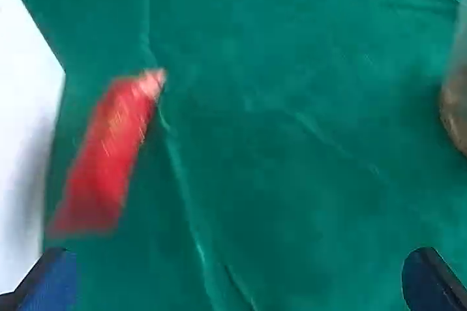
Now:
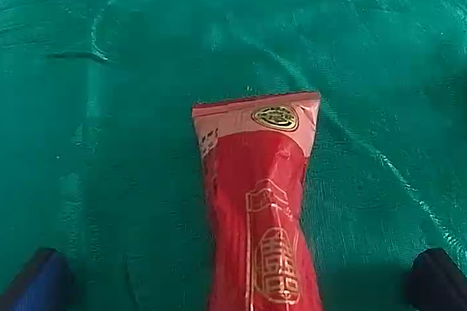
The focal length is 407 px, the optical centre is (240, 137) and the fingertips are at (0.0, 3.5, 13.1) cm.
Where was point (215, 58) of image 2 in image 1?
[251, 122]
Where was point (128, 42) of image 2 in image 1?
[187, 119]
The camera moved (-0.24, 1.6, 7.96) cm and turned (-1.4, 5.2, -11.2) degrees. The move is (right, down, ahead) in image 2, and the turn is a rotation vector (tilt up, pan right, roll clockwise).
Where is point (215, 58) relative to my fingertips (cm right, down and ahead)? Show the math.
Match in image 1: (251, 122)
Lens distortion: small
With the camera's turn undone = (251, 122) rotated by (1.4, -5.2, 11.2) degrees = (218, 111)
Shift in y = 111 - 58 = 53 px
Pixels from centre = 111 - 137 = -26 px
Depth = (focal length × move down - pixels from centre × move ahead) / shift = (407 × 1.6 - (-26) × 7.96) / 53 = (651.2 - (-206.96)) / 53 = 858.16 / 53 = 16.2 cm
Right of the camera = (x - centre x) × depth / focal length = (215 - 240) × 16.2 / 407 = -1.0 cm
Down from the camera = (y - centre y) × depth / focal length = (58 - 137) × 16.2 / 407 = -3.1 cm
Offset = (right, down, depth) - fingertips = (-1.0, -3.1, 16.2) - (0.0, 3.5, 13.1) = (-1.0, -6.6, 3.1) cm
Between the fingers? no
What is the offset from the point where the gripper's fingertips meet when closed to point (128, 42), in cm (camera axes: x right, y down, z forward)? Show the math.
Match in image 1: (187, 119)
Lens distortion: too large to triangulate
Depth ≈ 17.4 cm
Right of the camera ≈ -5.0 cm
Down from the camera ≈ -4.3 cm
Offset = (right, down, depth) - fingertips = (-5.0, -4.3, 17.4) - (0.0, 3.5, 13.1) = (-5.0, -7.8, 4.3) cm
Between the fingers? no
